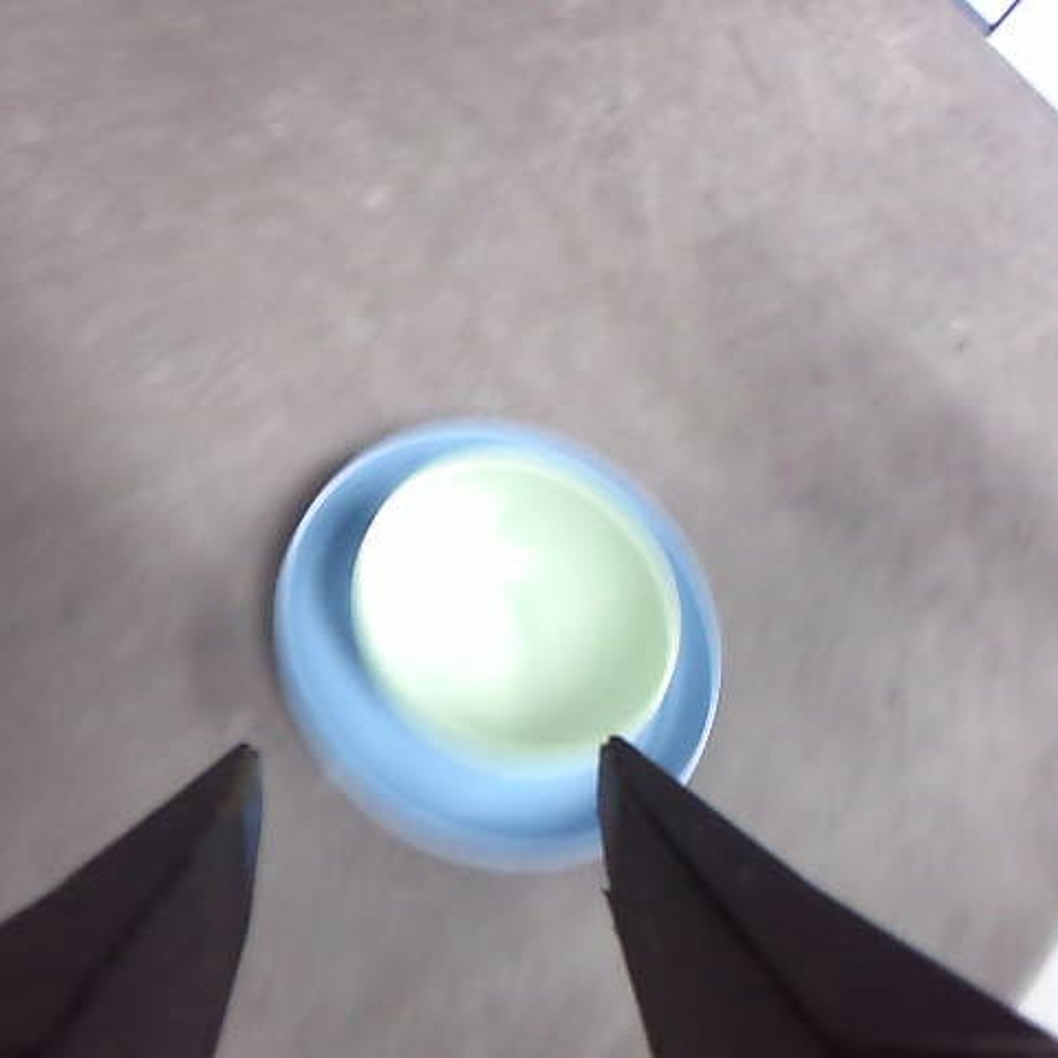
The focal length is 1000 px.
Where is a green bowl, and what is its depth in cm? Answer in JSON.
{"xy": [516, 607], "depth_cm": 46.3}
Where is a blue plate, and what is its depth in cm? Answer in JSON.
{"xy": [477, 814], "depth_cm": 41.5}
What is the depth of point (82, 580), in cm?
41.8
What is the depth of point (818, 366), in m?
0.58
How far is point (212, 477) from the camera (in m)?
0.45
